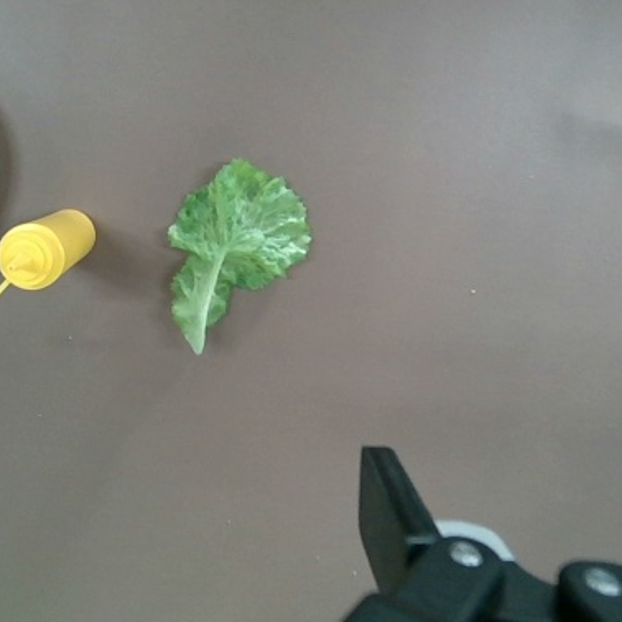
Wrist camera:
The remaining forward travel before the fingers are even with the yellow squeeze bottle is 28.5 centimetres.
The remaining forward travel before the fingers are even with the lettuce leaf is 40.8 centimetres.
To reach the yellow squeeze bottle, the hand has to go left.
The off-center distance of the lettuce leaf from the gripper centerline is 2.6 centimetres to the right.
